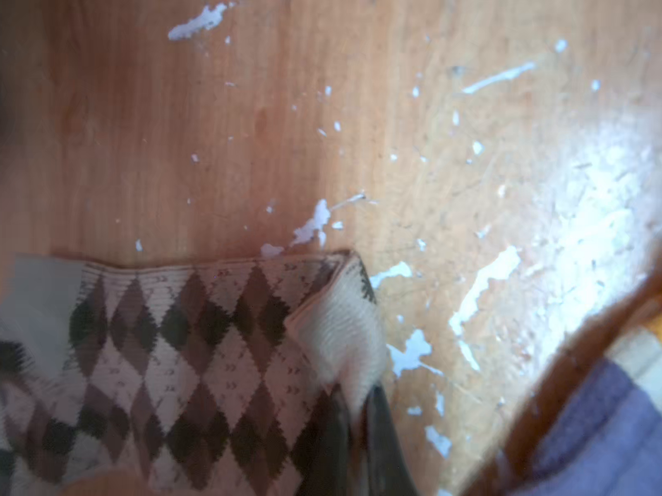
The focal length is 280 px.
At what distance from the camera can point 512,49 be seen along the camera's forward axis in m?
0.08

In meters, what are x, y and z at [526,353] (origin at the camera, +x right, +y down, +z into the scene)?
(0.063, 0.031, 0.085)

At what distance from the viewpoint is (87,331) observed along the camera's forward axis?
142mm

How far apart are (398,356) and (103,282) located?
0.14m

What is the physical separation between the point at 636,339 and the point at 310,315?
9.3cm

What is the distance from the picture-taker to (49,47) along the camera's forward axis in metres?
0.14

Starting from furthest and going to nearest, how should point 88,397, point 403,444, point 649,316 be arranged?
point 88,397
point 403,444
point 649,316

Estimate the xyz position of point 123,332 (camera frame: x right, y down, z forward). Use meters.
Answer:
(-0.092, 0.035, 0.134)

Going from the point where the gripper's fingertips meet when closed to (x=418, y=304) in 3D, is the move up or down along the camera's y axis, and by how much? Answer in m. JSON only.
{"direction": "up", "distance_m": 0.030}

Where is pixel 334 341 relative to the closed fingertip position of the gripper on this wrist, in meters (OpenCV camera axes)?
(-0.005, -0.018, 0.001)

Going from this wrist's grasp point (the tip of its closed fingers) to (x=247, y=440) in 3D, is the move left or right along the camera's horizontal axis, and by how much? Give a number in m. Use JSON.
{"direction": "left", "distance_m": 0.039}

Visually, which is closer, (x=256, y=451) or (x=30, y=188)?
(x=256, y=451)

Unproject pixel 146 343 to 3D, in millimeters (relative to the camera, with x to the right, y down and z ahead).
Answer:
(-80, 39, 130)

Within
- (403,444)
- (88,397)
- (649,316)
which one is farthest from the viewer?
(88,397)

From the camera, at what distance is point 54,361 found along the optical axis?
149 millimetres

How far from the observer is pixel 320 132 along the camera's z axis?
101 millimetres

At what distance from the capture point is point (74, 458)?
0.15 metres

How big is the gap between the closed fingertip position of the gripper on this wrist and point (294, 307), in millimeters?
35

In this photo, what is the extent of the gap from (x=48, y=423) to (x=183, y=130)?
0.15 metres

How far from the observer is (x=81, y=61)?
136mm

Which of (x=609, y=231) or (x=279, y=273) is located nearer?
(x=609, y=231)

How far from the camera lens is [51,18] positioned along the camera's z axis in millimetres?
140

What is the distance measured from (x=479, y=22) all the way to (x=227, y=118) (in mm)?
95

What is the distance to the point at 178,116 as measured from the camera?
121 millimetres

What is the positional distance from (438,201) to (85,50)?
0.560 ft

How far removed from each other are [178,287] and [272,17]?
4.23 inches

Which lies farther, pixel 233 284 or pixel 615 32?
pixel 233 284
